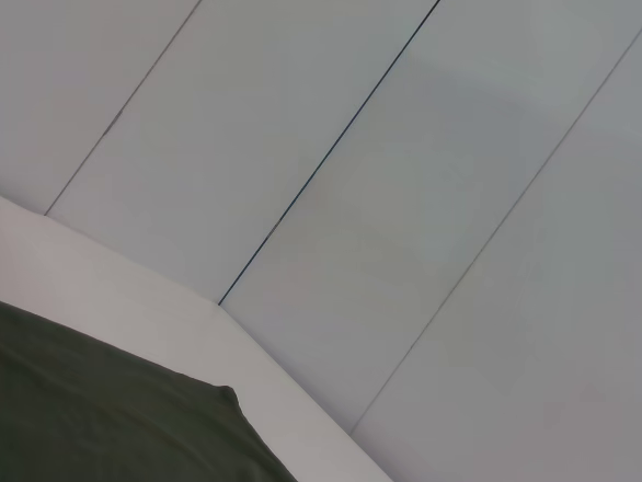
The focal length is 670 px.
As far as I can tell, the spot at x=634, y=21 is 43.6 inches from the camera.
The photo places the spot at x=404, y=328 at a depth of 43.7 inches.
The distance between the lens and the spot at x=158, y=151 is 44.1 inches.
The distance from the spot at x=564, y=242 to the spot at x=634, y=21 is 15.8 inches.
